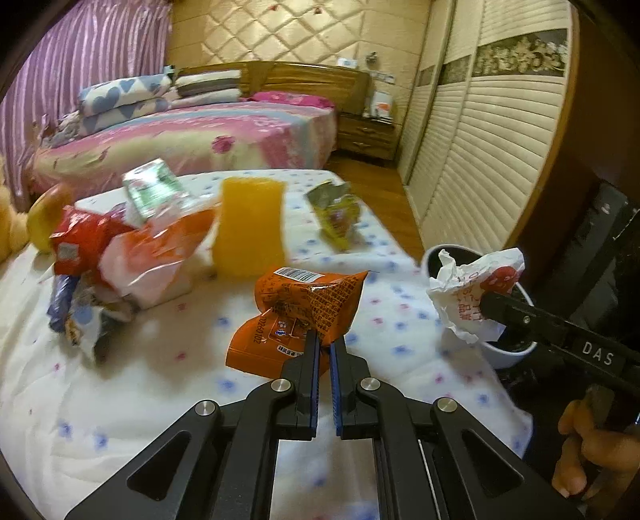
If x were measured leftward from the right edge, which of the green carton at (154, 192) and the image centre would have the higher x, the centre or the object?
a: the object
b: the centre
a
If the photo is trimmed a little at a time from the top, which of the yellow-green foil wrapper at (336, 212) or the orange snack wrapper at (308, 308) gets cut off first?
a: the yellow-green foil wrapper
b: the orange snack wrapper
a
